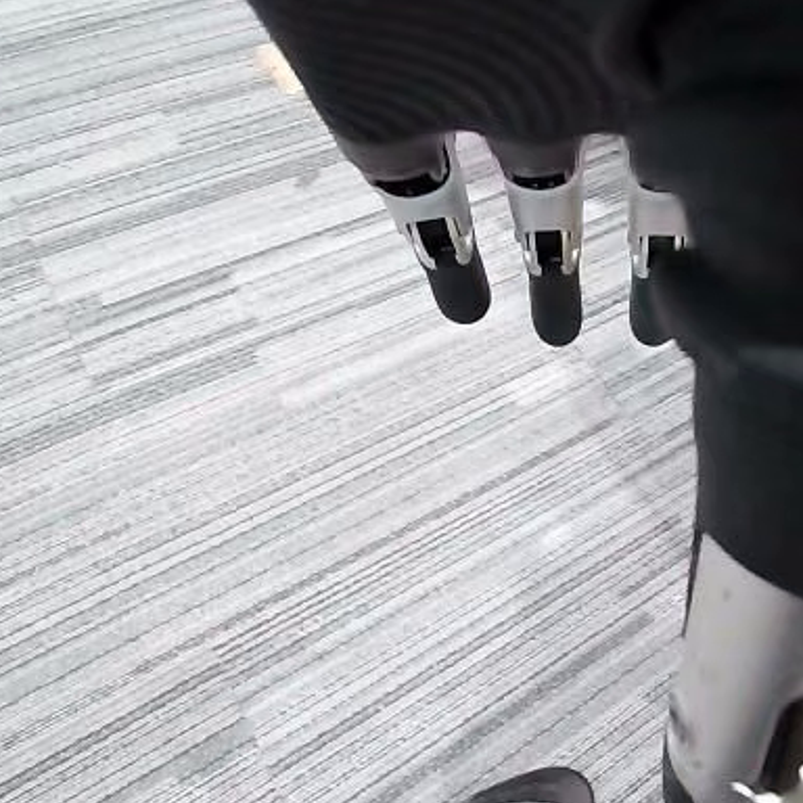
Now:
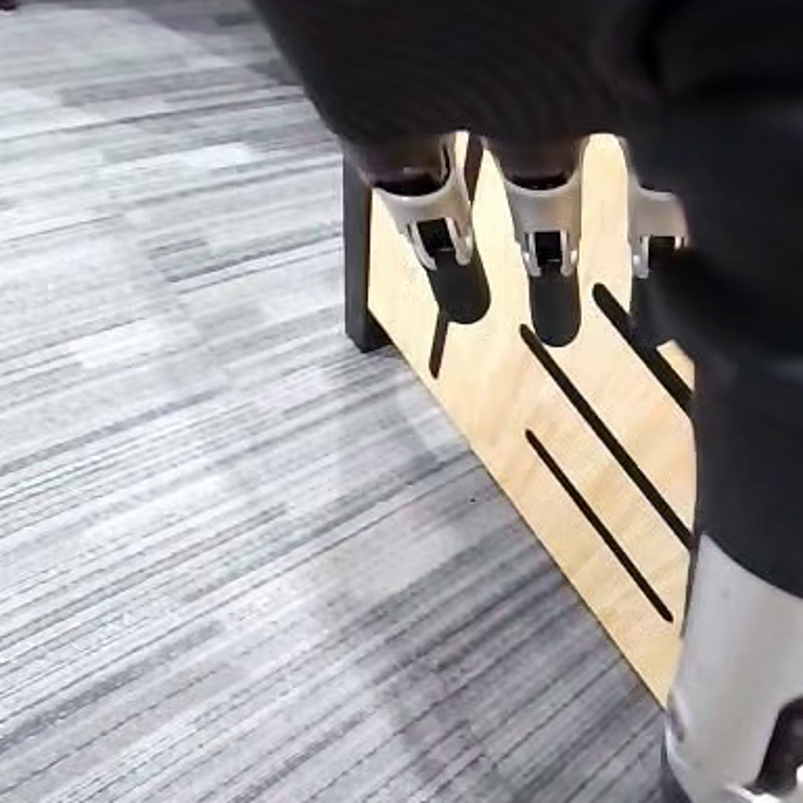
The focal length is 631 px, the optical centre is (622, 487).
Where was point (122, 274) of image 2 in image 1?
[532, 342]
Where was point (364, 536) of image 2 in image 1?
hidden
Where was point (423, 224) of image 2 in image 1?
on the gripper
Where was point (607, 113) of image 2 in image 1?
on the gripper
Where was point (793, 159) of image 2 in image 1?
on the gripper
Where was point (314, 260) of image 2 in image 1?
hidden
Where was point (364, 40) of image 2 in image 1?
on the gripper
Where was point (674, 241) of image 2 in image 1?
on the gripper
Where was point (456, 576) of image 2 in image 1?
out of view
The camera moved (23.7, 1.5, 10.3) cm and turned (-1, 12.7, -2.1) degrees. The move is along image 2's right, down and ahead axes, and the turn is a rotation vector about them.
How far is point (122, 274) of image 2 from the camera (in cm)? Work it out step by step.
Same point in image 1: (532, 342)
Lens distortion: small
Corrected for the turn = (532, 342) rotated by (1, -12.7, 2.1) degrees = (387, 315)
Disparity in x = 387 - 122 = 265 px
Pixels from centre = 387 - 622 = -235 px
Depth = (focal length * move right - pixels from centre * move ahead) / disparity = (631 * 23.7 - (-235) * 10.3) / 265 = (14954.7 - (-2420.5)) / 265 = 17375.2 / 265 = 65.6 cm
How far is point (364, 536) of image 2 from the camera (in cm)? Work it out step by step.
Same point in image 1: hidden, so can't triangulate
Estimated depth ≈ 63.3 cm
